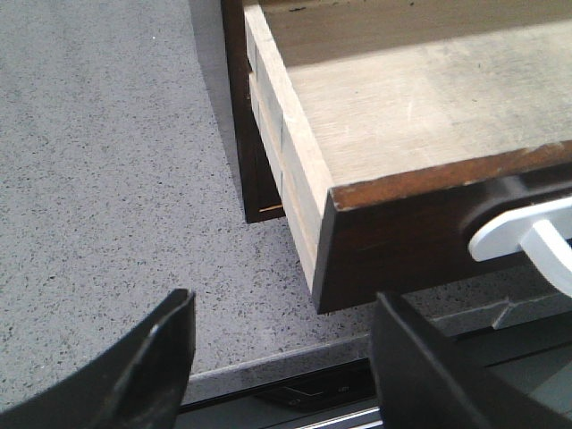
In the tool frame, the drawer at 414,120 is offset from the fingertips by 79 mm right, 22 mm up and 165 mm forward.
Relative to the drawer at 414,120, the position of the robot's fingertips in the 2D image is lower.
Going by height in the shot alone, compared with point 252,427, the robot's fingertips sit higher.
